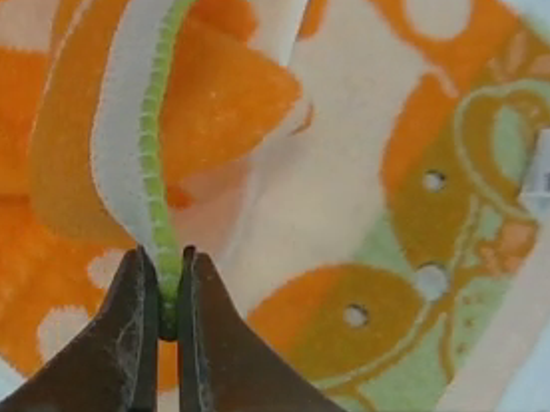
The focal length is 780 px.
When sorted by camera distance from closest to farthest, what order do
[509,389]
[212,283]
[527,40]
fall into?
[212,283] → [509,389] → [527,40]

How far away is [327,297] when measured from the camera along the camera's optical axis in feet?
0.915

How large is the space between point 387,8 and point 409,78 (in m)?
0.029

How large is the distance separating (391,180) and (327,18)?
0.066 m

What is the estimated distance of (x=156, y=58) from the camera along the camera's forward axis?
16.7cm

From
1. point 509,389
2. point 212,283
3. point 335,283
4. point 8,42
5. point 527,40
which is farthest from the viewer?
point 527,40

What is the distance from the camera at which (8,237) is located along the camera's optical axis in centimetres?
24.5

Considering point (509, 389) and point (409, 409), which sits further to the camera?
point (509, 389)

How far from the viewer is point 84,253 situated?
25.2cm

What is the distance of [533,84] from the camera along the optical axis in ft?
1.081

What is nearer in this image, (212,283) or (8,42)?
(212,283)

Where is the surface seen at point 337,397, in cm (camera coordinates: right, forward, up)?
(2.1, 27.6, -6.5)

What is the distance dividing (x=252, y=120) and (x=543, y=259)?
0.147 m

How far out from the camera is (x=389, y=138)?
0.984 ft

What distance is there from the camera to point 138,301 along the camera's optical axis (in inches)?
4.55

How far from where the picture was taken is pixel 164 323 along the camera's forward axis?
0.367 ft

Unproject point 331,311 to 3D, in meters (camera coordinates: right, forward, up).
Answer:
(0.019, 0.278, -0.036)

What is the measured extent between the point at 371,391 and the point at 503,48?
149mm

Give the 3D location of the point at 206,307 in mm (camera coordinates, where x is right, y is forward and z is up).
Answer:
(-10, 113, -15)

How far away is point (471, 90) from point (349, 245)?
0.085m

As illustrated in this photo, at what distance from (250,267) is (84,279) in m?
0.058

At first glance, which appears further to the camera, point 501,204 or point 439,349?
point 501,204

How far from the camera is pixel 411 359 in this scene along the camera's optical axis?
11.32 inches
